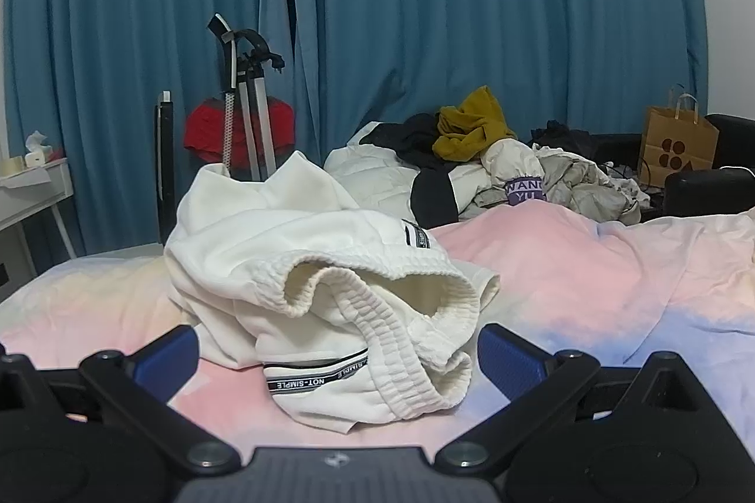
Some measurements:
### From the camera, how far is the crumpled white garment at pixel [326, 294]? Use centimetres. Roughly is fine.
38 cm

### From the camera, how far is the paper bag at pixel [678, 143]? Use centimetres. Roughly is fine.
124 cm

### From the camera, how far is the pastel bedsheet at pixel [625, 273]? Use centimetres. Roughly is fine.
48 cm

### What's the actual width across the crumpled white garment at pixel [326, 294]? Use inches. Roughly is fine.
8 in

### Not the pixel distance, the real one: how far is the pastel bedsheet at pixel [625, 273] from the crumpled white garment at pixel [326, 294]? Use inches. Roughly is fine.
15 in

